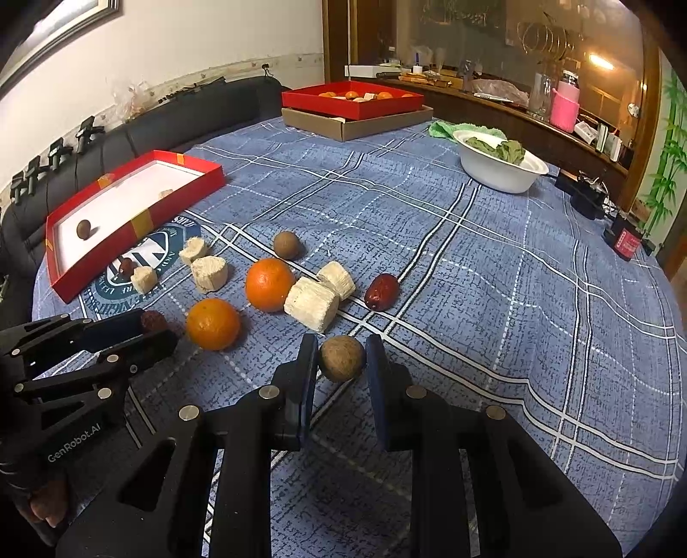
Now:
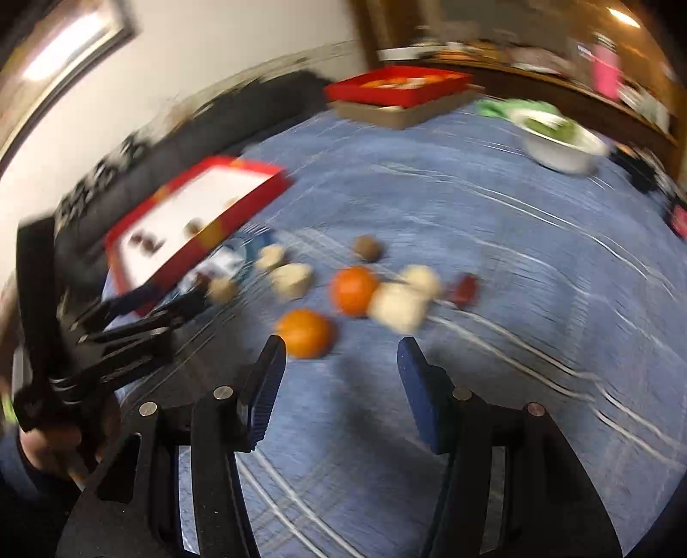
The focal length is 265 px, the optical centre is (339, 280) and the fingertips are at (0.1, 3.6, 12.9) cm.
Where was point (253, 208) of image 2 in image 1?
[185, 202]
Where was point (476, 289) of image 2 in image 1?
[394, 291]
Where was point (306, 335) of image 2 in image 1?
[212, 322]
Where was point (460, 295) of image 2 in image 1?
[375, 295]
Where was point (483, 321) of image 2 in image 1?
[399, 322]
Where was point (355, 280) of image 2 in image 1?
[266, 274]
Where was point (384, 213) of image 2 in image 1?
[311, 215]
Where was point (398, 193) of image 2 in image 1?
[328, 197]
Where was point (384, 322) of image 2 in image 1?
[294, 318]
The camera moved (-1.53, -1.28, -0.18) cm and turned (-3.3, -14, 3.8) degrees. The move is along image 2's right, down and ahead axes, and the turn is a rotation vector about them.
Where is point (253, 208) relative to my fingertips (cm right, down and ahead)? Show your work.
In image 1: (185, 202)
Lens distortion: too large to triangulate
Depth by eye ≈ 30.7 cm
Right of the camera ≈ -10.7 cm
Down from the camera ≈ -8.8 cm
Offset = (right, down, depth) - fingertips = (-10.7, -8.8, 30.7) - (0.1, 3.6, 12.9) = (-10.8, -12.4, 17.8) cm
Between the fingers? no
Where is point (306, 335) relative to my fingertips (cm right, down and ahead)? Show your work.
In image 1: (212, 322)
Lens distortion: too large to triangulate
Depth by eye ≈ 15.2 cm
Right of the camera = (x - centre x) × depth / focal length = (306 - 339) × 15.2 / 265 = -1.9 cm
Down from the camera = (y - centre y) × depth / focal length = (335 - 280) × 15.2 / 265 = 3.2 cm
Offset = (right, down, depth) - fingertips = (-1.9, 3.2, 15.2) - (0.1, 3.6, 12.9) = (-2.0, -0.4, 2.3) cm
Between the fingers? no
